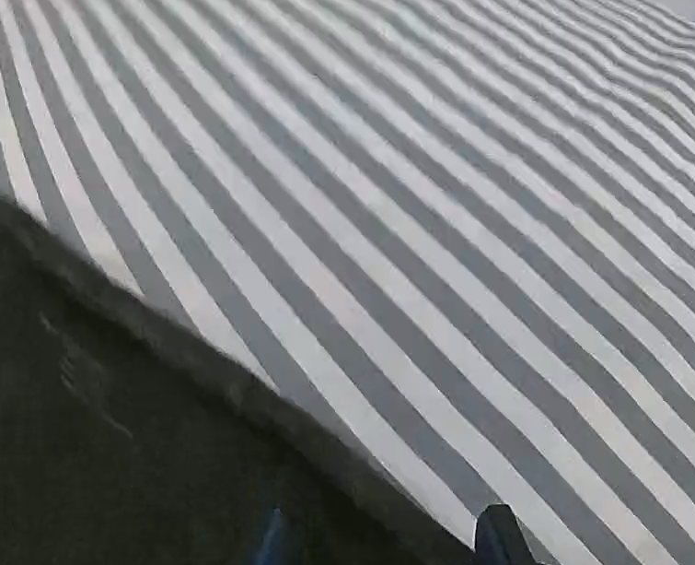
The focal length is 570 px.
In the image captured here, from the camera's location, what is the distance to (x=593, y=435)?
15.6 centimetres

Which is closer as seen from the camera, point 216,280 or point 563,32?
point 216,280

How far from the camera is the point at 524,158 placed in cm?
21.8

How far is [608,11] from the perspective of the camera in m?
0.29

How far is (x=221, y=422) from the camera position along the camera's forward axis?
0.507ft

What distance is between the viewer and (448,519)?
0.14m

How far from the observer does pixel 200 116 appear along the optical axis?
0.23m

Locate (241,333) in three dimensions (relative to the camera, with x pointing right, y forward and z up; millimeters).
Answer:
(-34, 177, -16)

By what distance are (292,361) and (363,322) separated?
26mm

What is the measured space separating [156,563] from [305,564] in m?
0.04

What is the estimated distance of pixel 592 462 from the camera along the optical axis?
15.2 cm

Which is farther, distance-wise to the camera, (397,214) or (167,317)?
(397,214)

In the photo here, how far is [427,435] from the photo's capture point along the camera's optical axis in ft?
0.52

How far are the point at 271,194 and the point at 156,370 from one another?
3.12 inches

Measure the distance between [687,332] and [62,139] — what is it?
0.894 feet

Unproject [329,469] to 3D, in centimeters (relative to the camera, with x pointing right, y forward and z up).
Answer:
(-0.5, 14.1, -4.8)

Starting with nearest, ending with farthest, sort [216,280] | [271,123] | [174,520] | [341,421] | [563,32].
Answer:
[174,520] → [341,421] → [216,280] → [271,123] → [563,32]

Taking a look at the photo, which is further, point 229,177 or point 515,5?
point 515,5

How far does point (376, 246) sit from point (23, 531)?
5.73 inches

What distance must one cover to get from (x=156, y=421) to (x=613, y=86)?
0.25m

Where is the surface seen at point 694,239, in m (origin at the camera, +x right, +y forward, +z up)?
(0.139, 0.198, 0.023)

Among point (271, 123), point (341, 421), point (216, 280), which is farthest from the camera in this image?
point (271, 123)

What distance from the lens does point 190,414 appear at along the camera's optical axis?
156 mm
